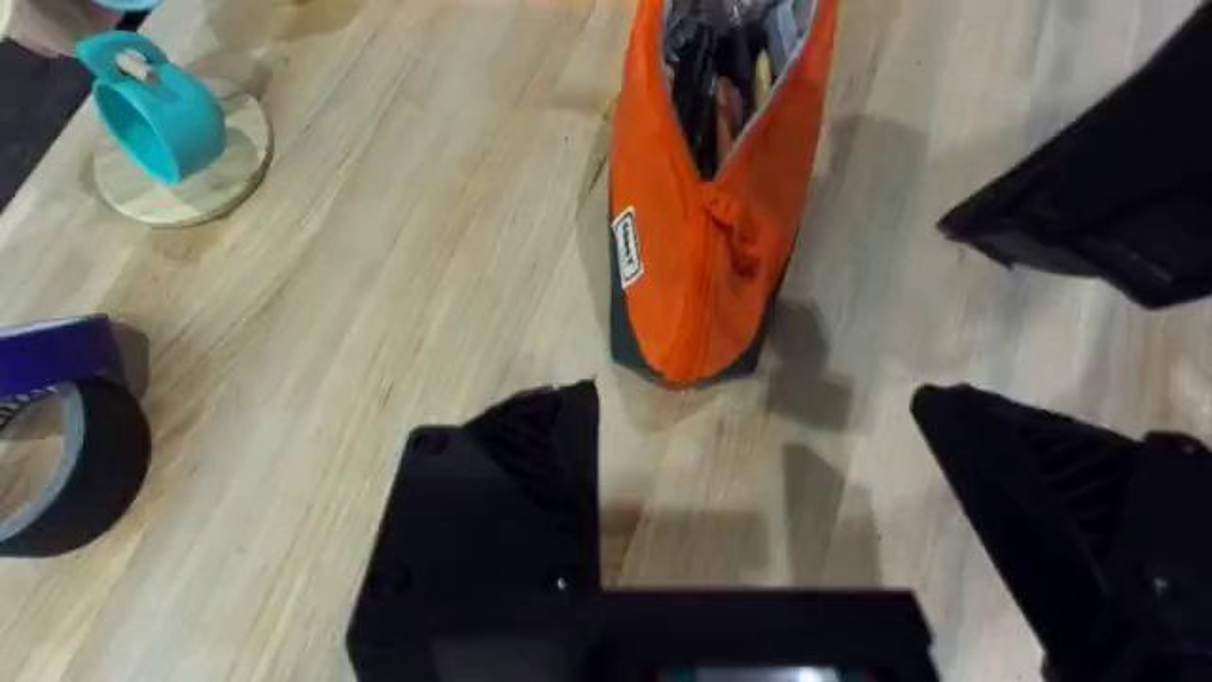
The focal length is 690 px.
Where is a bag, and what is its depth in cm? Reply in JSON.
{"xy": [705, 230], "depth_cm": 28.8}
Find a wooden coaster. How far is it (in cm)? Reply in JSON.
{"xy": [182, 205], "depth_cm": 39.2}
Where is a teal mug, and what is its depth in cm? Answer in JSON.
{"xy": [161, 112], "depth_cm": 32.3}
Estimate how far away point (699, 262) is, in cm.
29.1
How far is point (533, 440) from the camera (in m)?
0.122
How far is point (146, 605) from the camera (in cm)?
33.2
